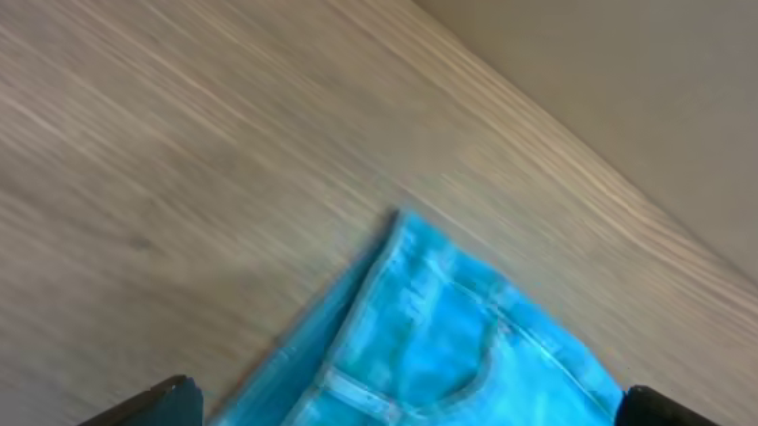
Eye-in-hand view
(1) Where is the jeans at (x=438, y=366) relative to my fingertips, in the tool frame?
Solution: right: 1.7 centimeters, down: 12.4 centimeters, forward: 15.1 centimeters
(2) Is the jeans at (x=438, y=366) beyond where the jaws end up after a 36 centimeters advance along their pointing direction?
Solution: nope
